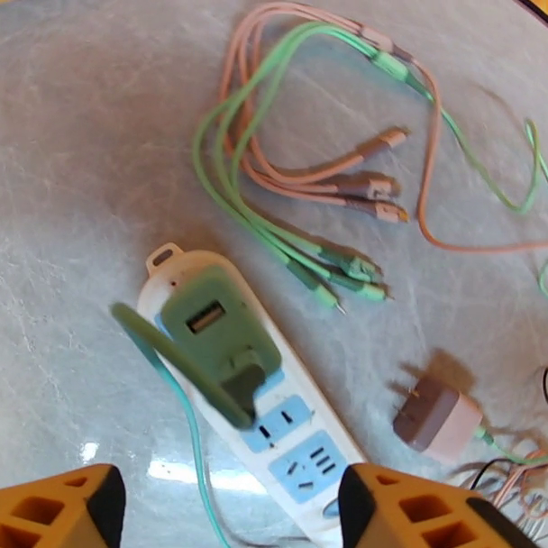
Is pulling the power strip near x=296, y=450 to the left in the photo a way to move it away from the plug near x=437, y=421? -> yes
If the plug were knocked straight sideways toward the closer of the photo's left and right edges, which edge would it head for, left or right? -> right
